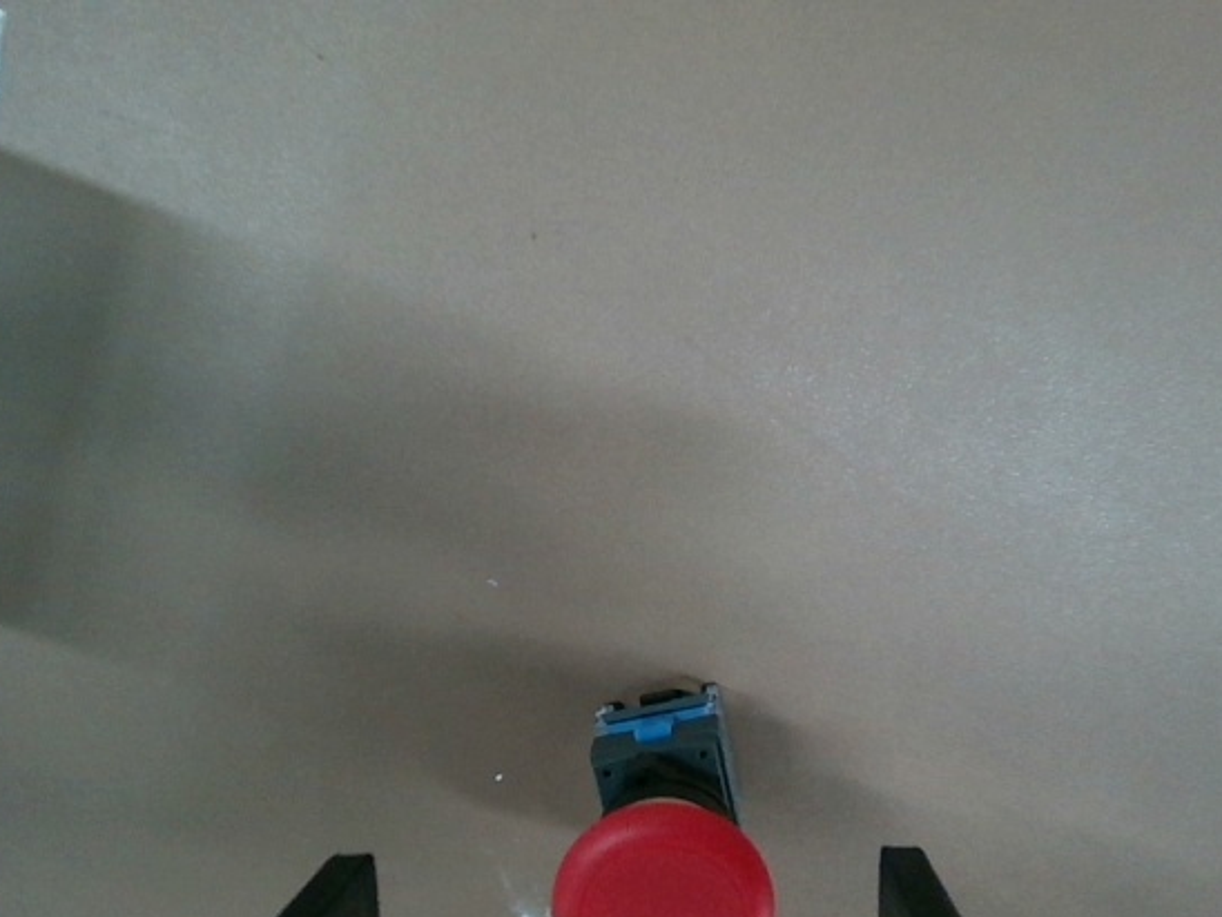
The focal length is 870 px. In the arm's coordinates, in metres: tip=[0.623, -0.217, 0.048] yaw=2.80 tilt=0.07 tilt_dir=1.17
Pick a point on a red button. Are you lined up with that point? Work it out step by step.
Red button: at (663, 911)
Going straight down, the gripper lands at: (632, 872)
Offset right in the image ≈ 0.006 m
Offset up in the image ≈ -0.004 m
Image right, in the arm's axes = (cos(yaw), sin(yaw)) = (cos(2.80), sin(2.80)) = (-0.942, 0.335)
Image up, in the arm's axes = (-sin(yaw), cos(yaw)) = (-0.335, -0.942)
Move = offset right × image right + offset up × image up = 0.006 × (-0.942, 0.335) + (-0.004) × (-0.335, -0.942) = (-0.004, 0.006) m
Goal = tip + move = (0.623, -0.217) + (-0.004, 0.006) = (0.619, -0.211) m
Distance to move = √((-0.004)² + 0.006²) = 0.007 m
Lined up (within 0.02 m)? 0.007 < 0.02, so yes
